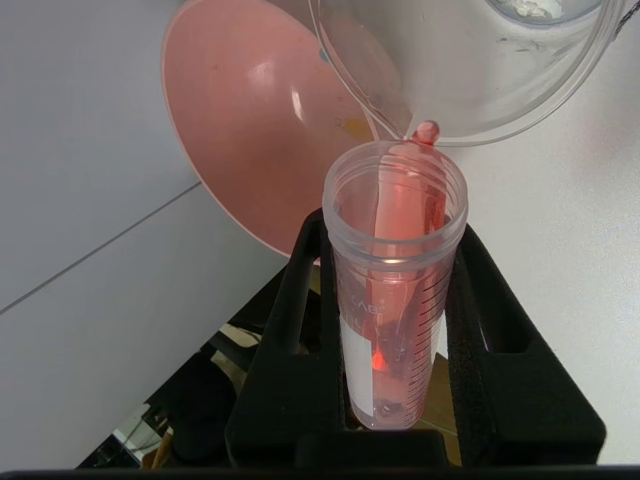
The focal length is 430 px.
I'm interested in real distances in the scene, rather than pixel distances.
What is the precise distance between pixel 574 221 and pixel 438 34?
4.88 inches

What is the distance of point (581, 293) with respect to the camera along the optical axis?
248 millimetres

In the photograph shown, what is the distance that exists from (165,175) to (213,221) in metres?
0.126

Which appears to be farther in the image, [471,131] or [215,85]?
[215,85]

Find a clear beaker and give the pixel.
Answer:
(496, 81)

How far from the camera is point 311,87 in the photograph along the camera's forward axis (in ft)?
0.876

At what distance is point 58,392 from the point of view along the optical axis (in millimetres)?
452

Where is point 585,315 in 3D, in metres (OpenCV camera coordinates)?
(0.165, 0.047, 0.255)

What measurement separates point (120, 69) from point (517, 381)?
0.317 metres

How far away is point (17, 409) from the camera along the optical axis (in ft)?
1.356

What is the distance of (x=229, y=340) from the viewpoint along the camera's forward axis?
0.917 meters

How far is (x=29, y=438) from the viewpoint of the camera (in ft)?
1.499

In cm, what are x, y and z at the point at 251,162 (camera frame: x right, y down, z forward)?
(-4.5, -5.2, 29.3)

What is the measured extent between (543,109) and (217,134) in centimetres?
19.1

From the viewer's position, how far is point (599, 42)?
0.172 m

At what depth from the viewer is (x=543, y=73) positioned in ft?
0.632

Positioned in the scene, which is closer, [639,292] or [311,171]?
[639,292]

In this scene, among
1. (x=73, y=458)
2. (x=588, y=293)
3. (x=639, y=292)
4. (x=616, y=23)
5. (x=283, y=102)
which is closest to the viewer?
(x=616, y=23)
